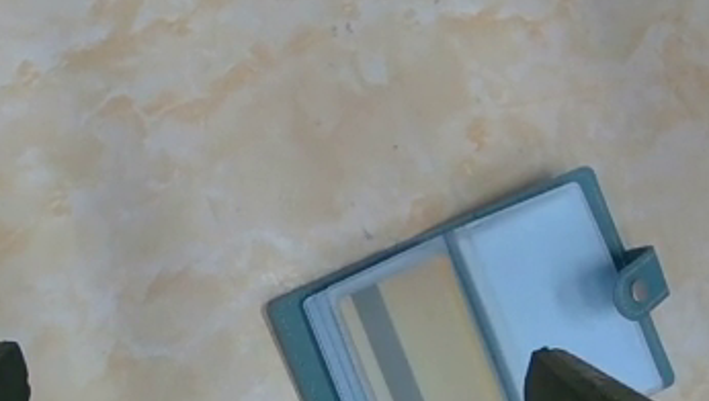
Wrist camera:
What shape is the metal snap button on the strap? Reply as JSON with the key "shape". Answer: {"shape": "round"}
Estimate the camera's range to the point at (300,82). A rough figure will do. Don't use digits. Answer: thirty-seven centimetres
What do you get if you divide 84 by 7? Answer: It's 12
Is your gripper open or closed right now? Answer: It's open
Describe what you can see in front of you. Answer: An open blue-green holder with clear plastic sleeves lies on a beige, marble-patterned surface. A tan card with a dark stripe sits in its left side, and a strap with a snap sticks out on the right. Two dark gripper tips show at the bottom of the view.
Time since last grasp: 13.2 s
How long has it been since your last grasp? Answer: It has been 13.2 seconds since my last grasp.
